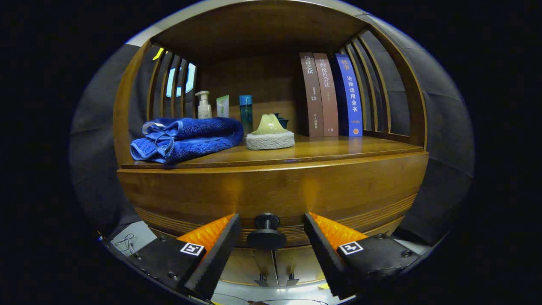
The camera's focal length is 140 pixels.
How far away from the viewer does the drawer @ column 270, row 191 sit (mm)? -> roughly 124 mm
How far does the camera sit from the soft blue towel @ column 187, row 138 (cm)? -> roughly 17.2 cm
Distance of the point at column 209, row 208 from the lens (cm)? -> roughly 13.0 cm
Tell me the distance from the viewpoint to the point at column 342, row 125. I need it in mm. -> roughly 311 mm
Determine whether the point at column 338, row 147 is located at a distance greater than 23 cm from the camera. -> no
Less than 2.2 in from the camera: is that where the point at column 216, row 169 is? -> no
